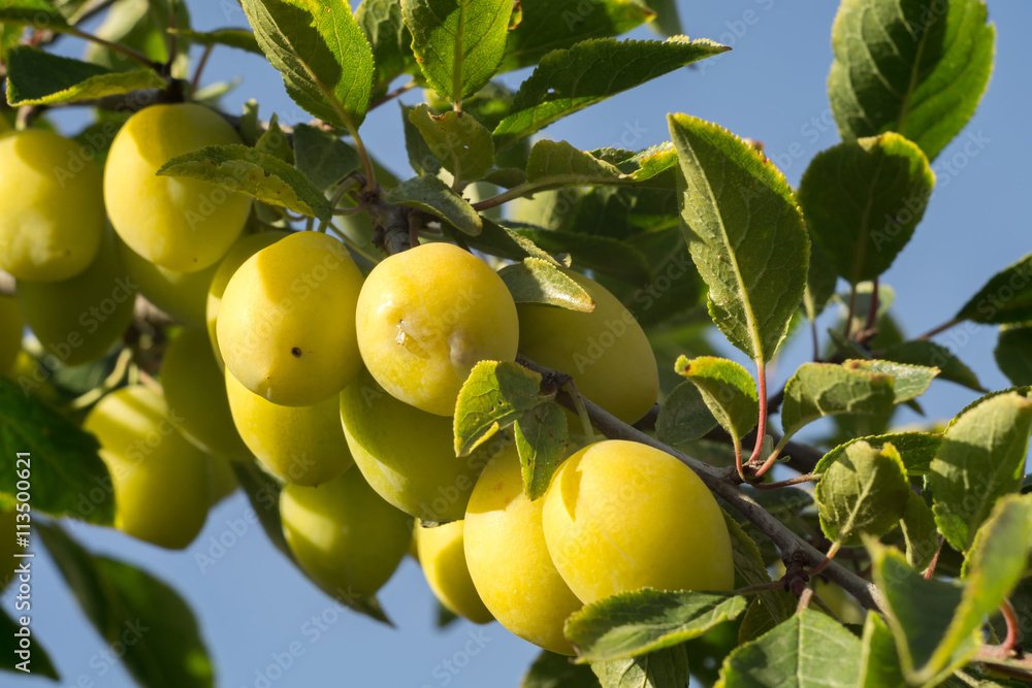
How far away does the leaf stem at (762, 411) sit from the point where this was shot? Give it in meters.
0.233
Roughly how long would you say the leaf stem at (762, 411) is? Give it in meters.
0.021
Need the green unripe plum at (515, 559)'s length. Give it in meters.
0.035
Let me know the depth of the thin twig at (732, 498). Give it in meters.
0.227
